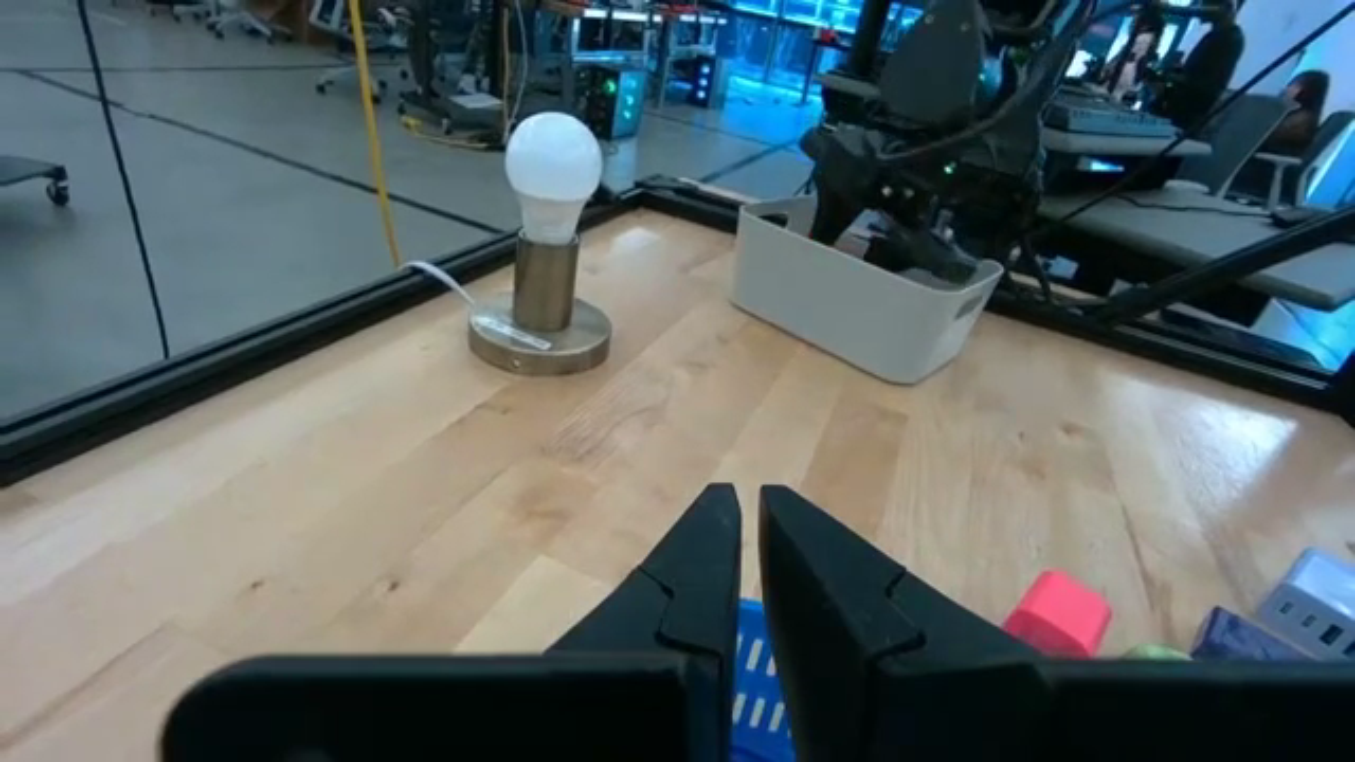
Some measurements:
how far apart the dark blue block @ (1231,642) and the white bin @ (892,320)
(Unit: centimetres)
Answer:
around 27.0 centimetres
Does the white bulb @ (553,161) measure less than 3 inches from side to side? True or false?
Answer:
true
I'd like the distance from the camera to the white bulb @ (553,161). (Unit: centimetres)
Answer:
around 40.3 centimetres
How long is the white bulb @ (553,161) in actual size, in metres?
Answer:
around 0.076 metres
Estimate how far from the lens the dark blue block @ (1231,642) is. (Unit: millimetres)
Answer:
around 317 millimetres
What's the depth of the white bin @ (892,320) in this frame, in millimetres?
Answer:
around 501 millimetres
